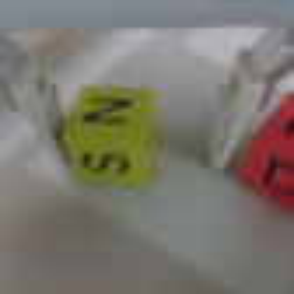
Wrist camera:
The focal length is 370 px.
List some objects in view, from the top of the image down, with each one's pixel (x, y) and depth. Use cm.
- yellow letter cube: [110, 134]; 15.5 cm
- red letter cube: [267, 166]; 15.9 cm

